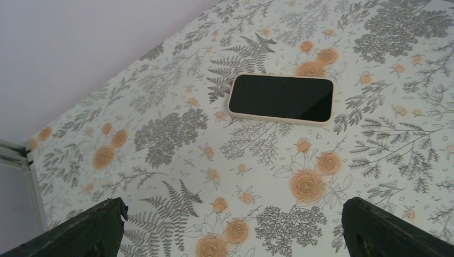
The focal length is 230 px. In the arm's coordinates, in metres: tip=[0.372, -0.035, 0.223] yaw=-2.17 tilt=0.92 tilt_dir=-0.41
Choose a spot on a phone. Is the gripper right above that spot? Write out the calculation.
Phone: at (287, 99)
Spot straight below the gripper: (274, 231)
Gap right in the image: about 0.035 m
Gap up in the image: about 0.175 m
Image right, in the arm's axes = (cos(yaw), sin(yaw)) = (cos(-2.17), sin(-2.17)) = (-0.564, -0.826)
Image up, in the arm's axes = (-sin(yaw), cos(yaw)) = (0.826, -0.564)
Move = gap right * image right + gap up * image up = 0.035 * (-0.564, -0.826) + 0.175 * (0.826, -0.564) = (0.125, -0.128) m
Goal = tip + move = (0.372, -0.035) + (0.125, -0.128) = (0.497, -0.163) m
Length of the move = sqrt(0.125^2 + (-0.128)^2) = 0.179 m
Lined up (within 0.02 m)? 0.179 >= 0.02, so no
